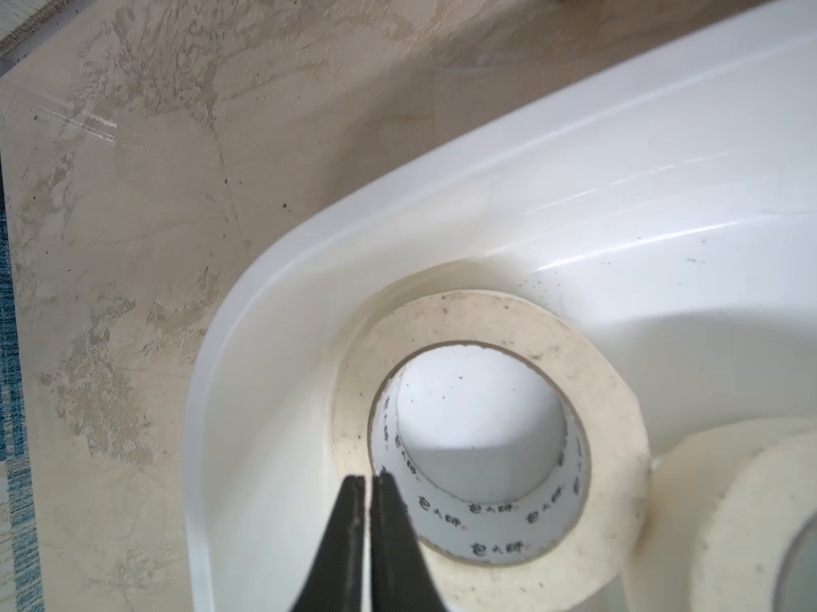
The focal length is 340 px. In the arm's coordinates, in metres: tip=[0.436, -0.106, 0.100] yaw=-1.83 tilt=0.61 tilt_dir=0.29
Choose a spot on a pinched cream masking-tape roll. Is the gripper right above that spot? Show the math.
Pinched cream masking-tape roll: pixel (531, 553)
Going straight down, the gripper lands at: (372, 491)
Gap right in the picture ≈ 0.044 m
Gap up in the picture ≈ -0.036 m
Picture right, in the arm's axes = (cos(yaw), sin(yaw)) = (cos(-1.83), sin(-1.83)) = (-0.256, -0.967)
Picture up, in the arm's axes = (-sin(yaw), cos(yaw)) = (0.967, -0.256)
Move = gap right × picture right + gap up × picture up = 0.044 × (-0.256, -0.967) + (-0.036) × (0.967, -0.256) = (-0.046, -0.033) m
New position = tip + move = (0.436, -0.106) + (-0.046, -0.033) = (0.390, -0.139) m
Length of the move = √((-0.046)² + (-0.033)²) = 0.057 m
Lined up (within 0.02 m)? 0.057 ≥ 0.02, so no
